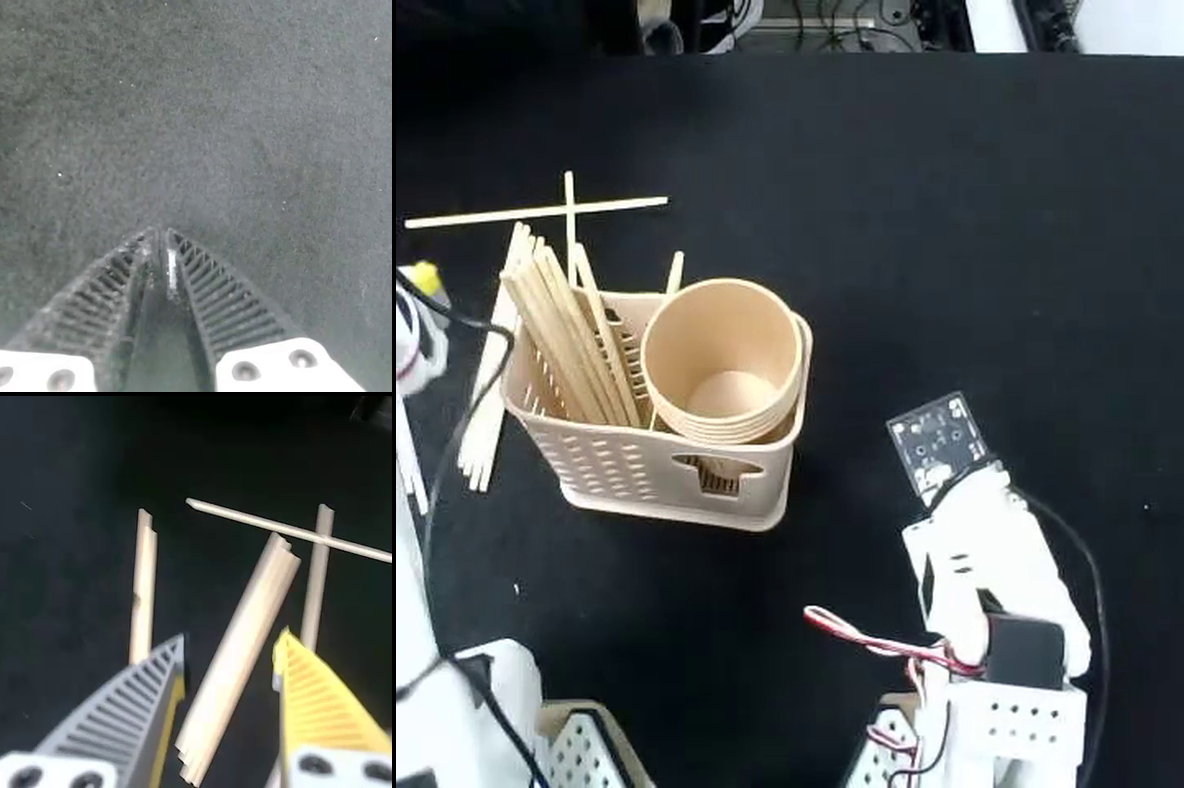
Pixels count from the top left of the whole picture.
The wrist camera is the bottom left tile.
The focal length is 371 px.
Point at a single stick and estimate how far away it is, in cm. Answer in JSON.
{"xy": [144, 583], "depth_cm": 30.8}
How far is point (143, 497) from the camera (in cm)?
34.1
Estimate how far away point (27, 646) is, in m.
0.28
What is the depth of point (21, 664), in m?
0.28
